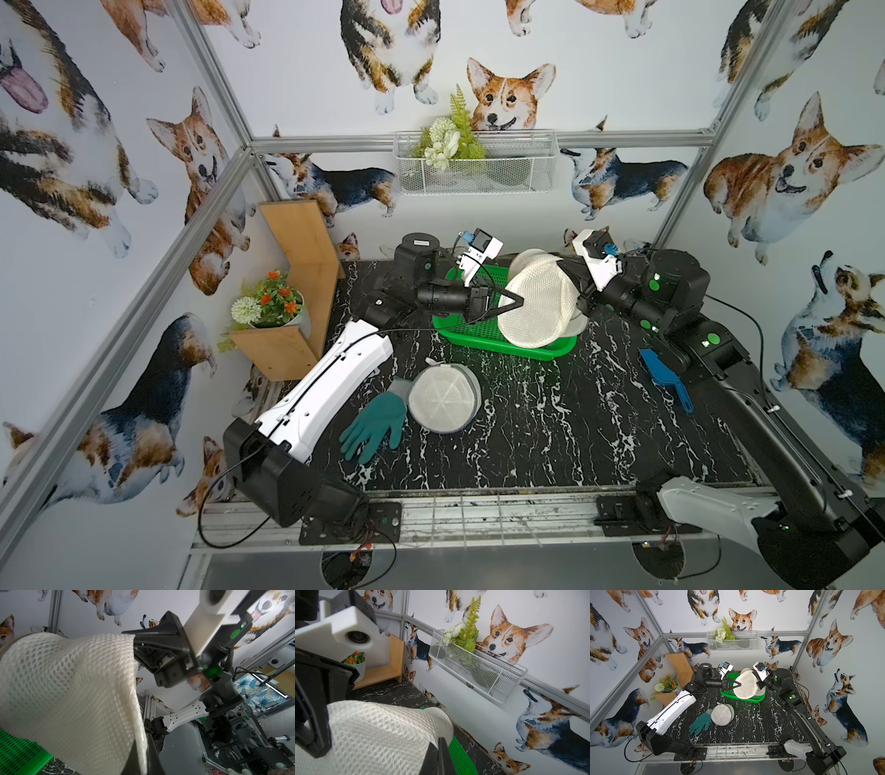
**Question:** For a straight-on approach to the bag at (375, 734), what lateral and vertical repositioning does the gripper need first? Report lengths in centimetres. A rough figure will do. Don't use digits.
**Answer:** Left by six centimetres and up by zero centimetres

